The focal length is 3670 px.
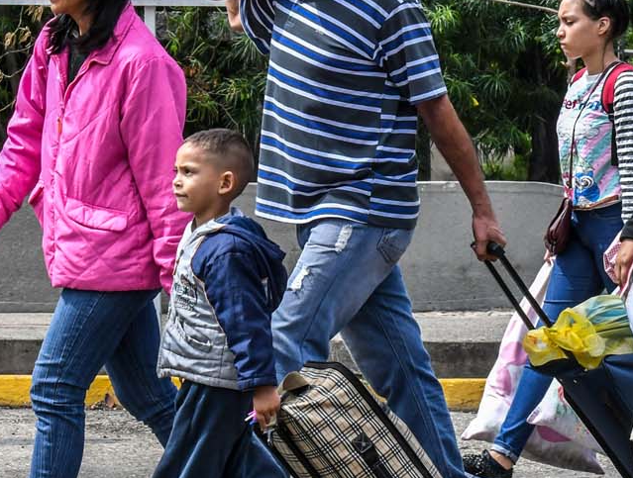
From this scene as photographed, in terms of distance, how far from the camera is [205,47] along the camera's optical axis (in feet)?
104

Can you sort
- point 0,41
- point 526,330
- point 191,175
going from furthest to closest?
point 0,41
point 526,330
point 191,175

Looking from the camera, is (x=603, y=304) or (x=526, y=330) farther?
(x=526, y=330)

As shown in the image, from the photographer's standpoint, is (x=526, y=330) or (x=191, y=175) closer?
(x=191, y=175)

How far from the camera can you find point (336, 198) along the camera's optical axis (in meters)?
9.56

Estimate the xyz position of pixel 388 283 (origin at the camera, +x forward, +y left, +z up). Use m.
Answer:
(10.16, -0.20, -0.12)

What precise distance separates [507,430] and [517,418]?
0.07 m

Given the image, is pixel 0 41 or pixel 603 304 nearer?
pixel 603 304

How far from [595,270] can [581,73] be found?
0.70m

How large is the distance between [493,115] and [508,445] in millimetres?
22645

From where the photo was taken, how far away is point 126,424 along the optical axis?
1789 cm

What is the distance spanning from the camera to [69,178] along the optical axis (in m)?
9.72

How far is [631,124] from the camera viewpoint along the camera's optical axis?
12.1 metres

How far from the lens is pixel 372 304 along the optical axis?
10.1 m

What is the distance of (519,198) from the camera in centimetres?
2637

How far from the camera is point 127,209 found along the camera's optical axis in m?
9.62

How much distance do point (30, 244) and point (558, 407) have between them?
45.7 ft

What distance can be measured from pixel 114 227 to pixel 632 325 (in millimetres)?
1376

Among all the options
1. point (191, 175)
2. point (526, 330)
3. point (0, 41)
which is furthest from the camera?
point (0, 41)

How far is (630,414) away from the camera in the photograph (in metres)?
10.2

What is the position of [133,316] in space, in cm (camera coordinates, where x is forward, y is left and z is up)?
(977, 49, -21)

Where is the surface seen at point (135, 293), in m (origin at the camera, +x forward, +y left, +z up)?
(9.69, 0.48, -0.14)

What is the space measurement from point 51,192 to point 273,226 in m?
16.0
